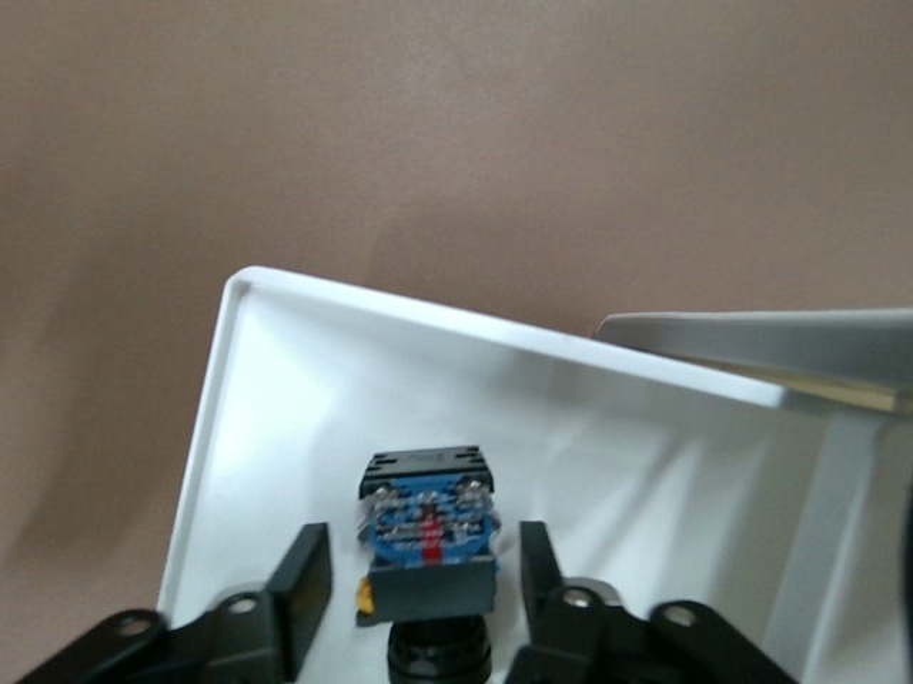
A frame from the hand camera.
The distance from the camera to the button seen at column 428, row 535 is 6 in.
